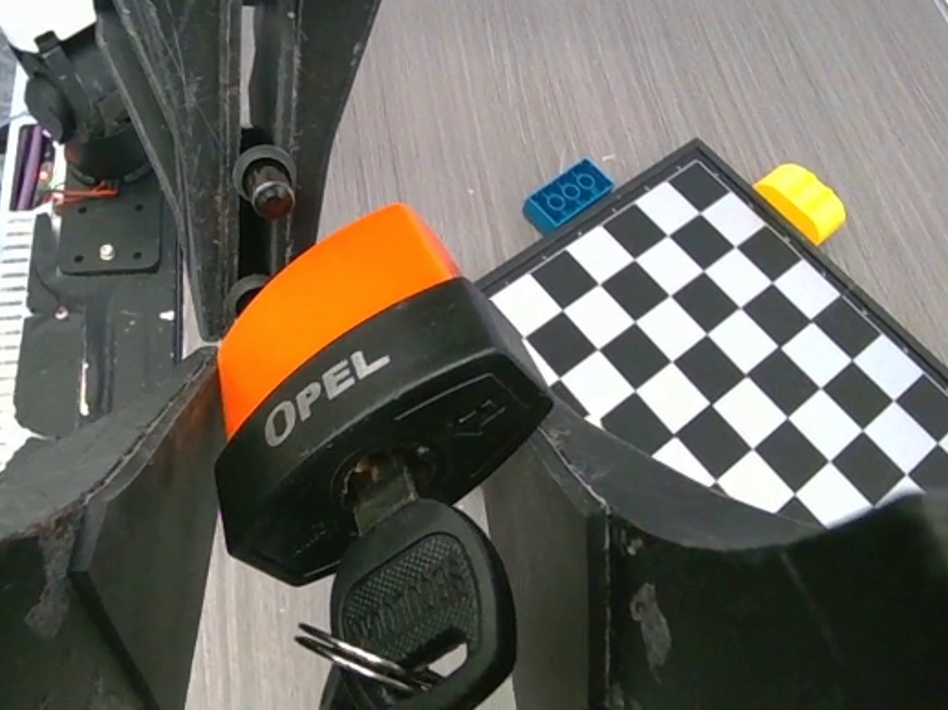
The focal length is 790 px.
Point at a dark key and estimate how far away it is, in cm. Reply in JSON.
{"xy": [420, 586], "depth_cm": 9.7}
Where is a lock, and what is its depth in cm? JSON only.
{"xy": [377, 366], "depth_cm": 10.1}
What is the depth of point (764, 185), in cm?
59.3
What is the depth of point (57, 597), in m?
0.065
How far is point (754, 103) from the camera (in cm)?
66.9
